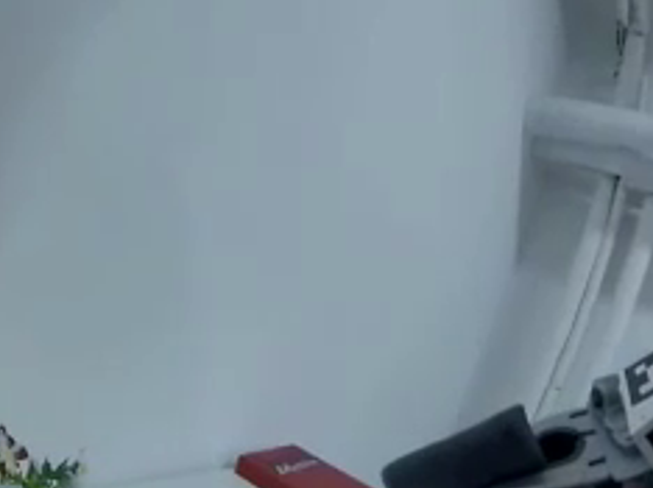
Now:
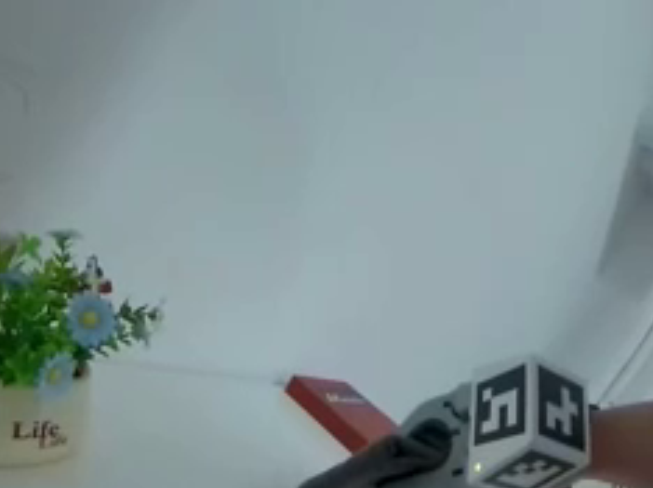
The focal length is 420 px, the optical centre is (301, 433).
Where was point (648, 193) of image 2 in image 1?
[549, 179]
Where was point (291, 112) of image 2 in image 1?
[175, 206]
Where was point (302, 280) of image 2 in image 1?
[226, 363]
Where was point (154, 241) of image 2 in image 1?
[66, 369]
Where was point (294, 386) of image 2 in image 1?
[242, 465]
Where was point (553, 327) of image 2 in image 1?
[482, 330]
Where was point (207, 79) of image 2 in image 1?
[81, 196]
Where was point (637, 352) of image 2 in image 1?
[572, 333]
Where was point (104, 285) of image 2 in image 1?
[19, 453]
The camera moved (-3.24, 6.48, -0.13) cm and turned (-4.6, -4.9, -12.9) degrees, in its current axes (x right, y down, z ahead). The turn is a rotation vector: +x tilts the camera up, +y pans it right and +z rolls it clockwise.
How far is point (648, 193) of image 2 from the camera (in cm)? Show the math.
In image 1: (549, 179)
Lens distortion: too large to triangulate
Depth by eye ≈ 130.4 cm
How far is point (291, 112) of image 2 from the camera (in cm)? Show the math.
In image 1: (175, 206)
Lens distortion: too large to triangulate
Depth by eye ≈ 45.6 cm
